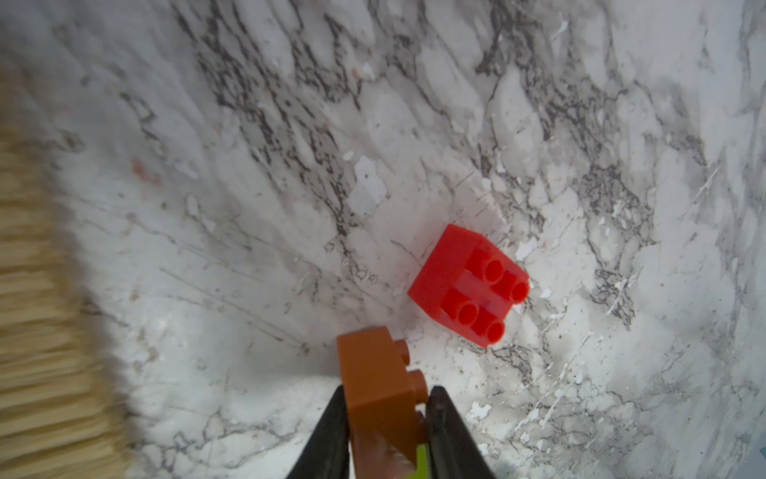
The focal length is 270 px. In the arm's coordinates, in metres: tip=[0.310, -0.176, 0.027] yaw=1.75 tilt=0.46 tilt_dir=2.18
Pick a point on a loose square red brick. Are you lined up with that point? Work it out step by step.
Loose square red brick: at (469, 282)
Where the gripper would land: (386, 396)
Error right in the picture ≈ 0.026 m
Error up in the picture ≈ 0.039 m
Picture right, in the arm's axes = (cos(yaw), sin(yaw)) = (cos(1.75), sin(1.75)) = (-0.178, 0.984)
Picture up, in the arm's axes = (-sin(yaw), cos(yaw)) = (-0.984, -0.178)
Move = error right × picture right + error up × picture up = 0.026 × (-0.178, 0.984) + 0.039 × (-0.984, -0.178) = (-0.043, 0.019) m
Target = tip + move = (0.310, -0.176) + (-0.043, 0.019) = (0.267, -0.157) m
Length of the move = √((-0.043)² + 0.019²) = 0.047 m
Lined up (within 0.02 m)? 0.047 ≥ 0.02, so no
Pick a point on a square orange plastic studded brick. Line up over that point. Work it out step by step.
Square orange plastic studded brick: at (374, 373)
Where the gripper would land: (386, 396)
Error right in the picture ≈ -0.007 m
Error up in the picture ≈ 0.018 m
Picture right, in the arm's axes = (cos(yaw), sin(yaw)) = (cos(1.75), sin(1.75)) = (-0.178, 0.984)
Picture up, in the arm's axes = (-sin(yaw), cos(yaw)) = (-0.984, -0.178)
Move = error right × picture right + error up × picture up = -0.007 × (-0.178, 0.984) + 0.018 × (-0.984, -0.178) = (-0.016, -0.010) m
Target = tip + move = (0.310, -0.176) + (-0.016, -0.010) = (0.294, -0.186) m
Length of the move = √((-0.016)² + (-0.010)²) = 0.019 m
Lined up already (within 0.02 m)? 0.019 < 0.02, so yes
